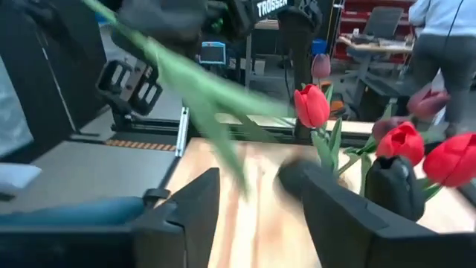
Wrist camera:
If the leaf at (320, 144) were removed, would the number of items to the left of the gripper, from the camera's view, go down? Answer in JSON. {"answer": "no"}
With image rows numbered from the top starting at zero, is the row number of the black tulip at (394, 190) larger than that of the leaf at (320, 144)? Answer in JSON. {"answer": "yes"}
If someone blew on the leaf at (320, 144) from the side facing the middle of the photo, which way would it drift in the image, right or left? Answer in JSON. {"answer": "right"}
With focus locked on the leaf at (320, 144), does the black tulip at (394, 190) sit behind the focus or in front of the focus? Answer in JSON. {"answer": "in front of the focus"}
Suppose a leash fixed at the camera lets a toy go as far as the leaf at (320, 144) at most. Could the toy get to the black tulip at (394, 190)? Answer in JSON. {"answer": "yes"}
